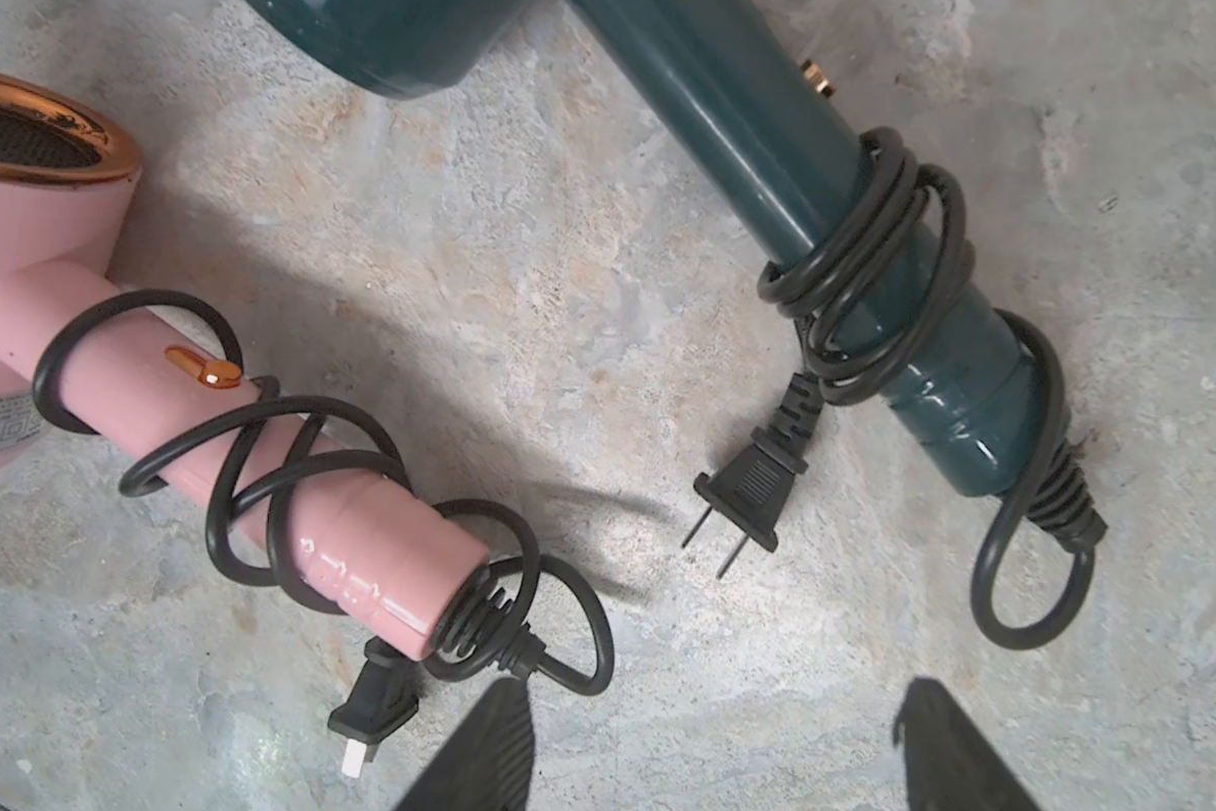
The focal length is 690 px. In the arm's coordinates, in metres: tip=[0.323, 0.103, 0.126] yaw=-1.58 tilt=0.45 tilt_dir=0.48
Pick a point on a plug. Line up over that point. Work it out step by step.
Plug: at (745, 491)
Where the gripper would land: (794, 486)
Offset right in the picture: about -0.013 m
Offset up in the picture: about -0.001 m
Picture right, in the arm's axes = (cos(yaw), sin(yaw)) = (cos(-1.58), sin(-1.58)) = (-0.009, -1.000)
Picture up, in the arm's axes = (-sin(yaw), cos(yaw)) = (1.000, -0.009)
Move = offset right * picture right + offset up * picture up = -0.013 * (-0.009, -1.000) + (-0.001) * (1.000, -0.009) = (-0.001, 0.013) m
New position = tip + move = (0.323, 0.103) + (-0.001, 0.013) = (0.322, 0.116) m
Distance to move = sqrt((-0.001)^2 + 0.013^2) = 0.013 m
Lined up before the move (within 0.02 m)? 0.013 < 0.02, so yes
